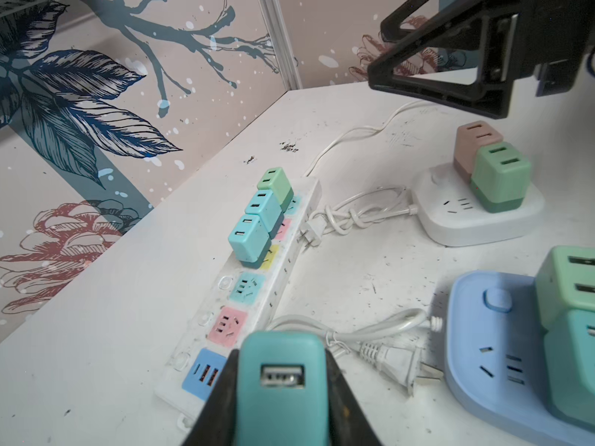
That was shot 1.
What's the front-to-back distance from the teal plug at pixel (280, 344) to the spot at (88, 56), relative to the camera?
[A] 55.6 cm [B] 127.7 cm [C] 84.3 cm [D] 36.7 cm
[D]
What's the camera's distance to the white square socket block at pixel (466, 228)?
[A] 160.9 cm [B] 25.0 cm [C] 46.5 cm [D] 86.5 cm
[B]
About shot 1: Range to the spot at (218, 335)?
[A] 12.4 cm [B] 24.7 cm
[B]
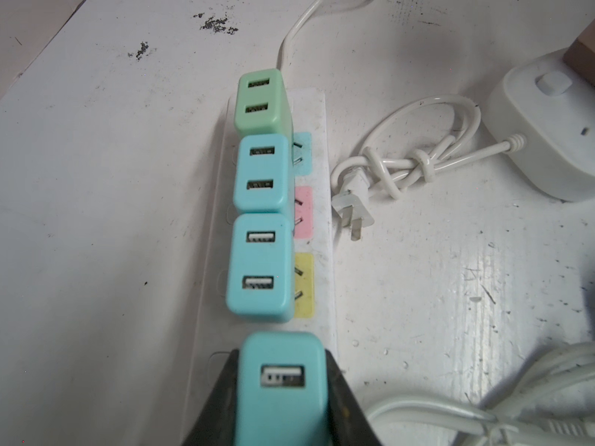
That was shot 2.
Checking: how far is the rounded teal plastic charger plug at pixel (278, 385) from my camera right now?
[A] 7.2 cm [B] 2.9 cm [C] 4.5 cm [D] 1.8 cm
[A]
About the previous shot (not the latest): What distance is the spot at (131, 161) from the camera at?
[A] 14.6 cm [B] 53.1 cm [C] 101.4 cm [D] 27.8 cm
[B]
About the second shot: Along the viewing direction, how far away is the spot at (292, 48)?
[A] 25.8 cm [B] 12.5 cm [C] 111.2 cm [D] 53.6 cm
[A]
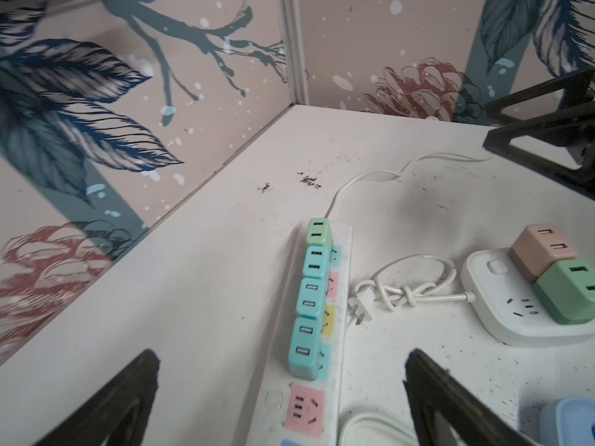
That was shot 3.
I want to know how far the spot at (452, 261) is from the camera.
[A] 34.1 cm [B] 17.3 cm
[A]
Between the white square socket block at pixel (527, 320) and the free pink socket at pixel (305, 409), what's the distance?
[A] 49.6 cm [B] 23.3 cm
[B]
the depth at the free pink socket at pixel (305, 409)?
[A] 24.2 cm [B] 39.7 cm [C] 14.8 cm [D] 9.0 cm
[A]
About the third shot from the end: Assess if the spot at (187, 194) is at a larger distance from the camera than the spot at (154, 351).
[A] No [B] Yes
[B]
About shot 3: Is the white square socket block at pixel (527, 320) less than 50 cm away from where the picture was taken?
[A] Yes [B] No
[A]
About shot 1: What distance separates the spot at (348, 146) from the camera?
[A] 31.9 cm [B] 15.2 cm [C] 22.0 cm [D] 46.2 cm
[D]
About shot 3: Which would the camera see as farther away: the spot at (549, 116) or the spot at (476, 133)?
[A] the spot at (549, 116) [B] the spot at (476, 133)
[B]
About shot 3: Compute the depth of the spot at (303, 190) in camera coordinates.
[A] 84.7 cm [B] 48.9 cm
[B]
